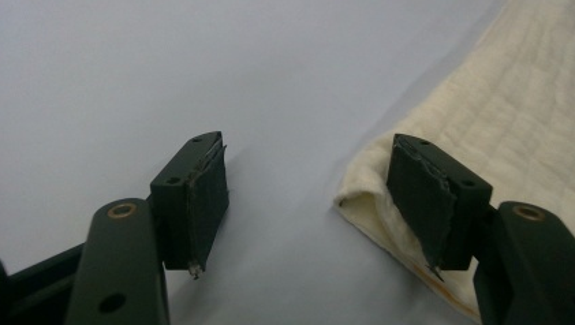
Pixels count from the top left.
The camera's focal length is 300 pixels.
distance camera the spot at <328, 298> Approximately 0.097 m.
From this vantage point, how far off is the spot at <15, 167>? Approximately 0.107 m.
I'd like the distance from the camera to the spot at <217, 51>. Approximately 0.140 m.
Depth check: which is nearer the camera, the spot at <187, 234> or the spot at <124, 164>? The spot at <187, 234>.
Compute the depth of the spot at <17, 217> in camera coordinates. Approximately 0.098 m.
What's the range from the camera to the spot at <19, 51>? Approximately 0.133 m.
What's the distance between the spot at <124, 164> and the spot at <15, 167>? Approximately 0.038 m.
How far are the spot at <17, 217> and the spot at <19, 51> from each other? Approximately 0.083 m.
